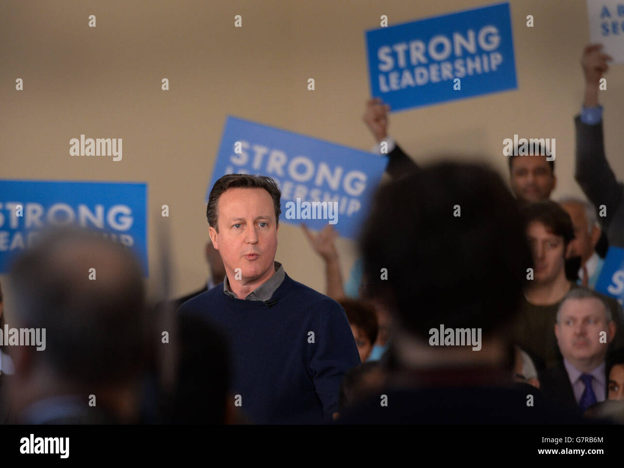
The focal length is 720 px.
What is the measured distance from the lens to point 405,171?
296 centimetres

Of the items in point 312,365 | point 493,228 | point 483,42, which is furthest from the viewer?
point 483,42

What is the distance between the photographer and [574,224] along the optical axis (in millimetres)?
2873

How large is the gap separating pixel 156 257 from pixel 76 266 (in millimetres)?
2166

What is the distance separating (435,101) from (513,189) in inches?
21.5

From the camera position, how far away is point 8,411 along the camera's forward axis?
6.64ft

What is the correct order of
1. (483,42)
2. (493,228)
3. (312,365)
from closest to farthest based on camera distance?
1. (493,228)
2. (312,365)
3. (483,42)

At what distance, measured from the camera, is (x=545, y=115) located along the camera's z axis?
9.97 feet

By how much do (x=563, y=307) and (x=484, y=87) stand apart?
3.26 feet

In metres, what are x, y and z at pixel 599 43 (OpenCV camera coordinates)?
(1.22, -0.81, 3.06)

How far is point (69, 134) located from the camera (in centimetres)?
308

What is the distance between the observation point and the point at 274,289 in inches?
86.1

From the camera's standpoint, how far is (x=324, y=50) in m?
3.11

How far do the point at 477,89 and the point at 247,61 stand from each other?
3.27 feet

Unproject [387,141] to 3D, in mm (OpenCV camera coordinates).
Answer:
(321, -394, 3059)

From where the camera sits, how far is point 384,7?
3117mm

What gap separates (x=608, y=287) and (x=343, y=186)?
1.12 metres

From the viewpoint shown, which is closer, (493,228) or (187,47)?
(493,228)

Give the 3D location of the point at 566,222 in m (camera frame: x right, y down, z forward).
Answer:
(1.01, -0.05, 2.85)

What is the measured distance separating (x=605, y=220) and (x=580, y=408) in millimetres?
763

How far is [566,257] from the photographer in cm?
282

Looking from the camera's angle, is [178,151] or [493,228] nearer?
[493,228]

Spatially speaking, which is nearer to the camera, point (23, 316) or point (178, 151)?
point (23, 316)
